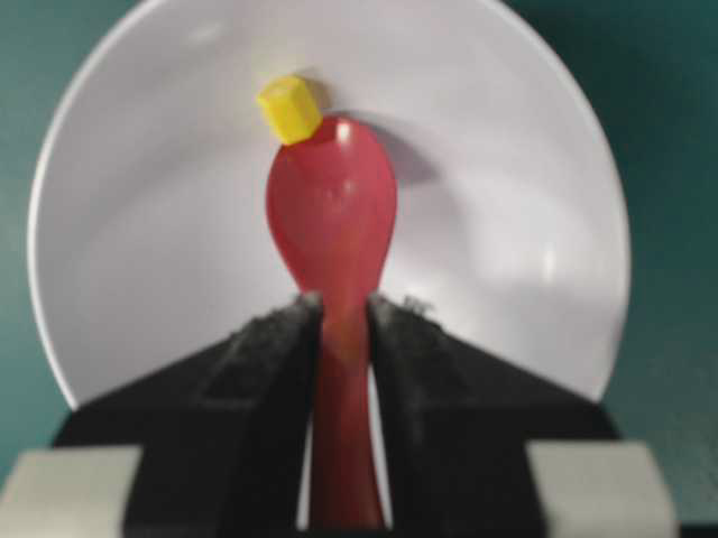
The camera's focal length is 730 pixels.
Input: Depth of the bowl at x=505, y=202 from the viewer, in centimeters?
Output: The depth is 21.0 cm.
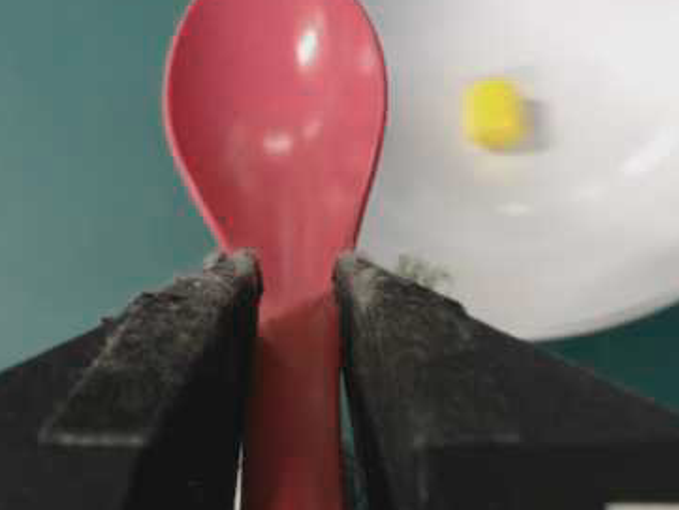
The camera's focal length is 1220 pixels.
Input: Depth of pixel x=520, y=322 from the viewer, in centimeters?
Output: The depth is 27.2 cm.
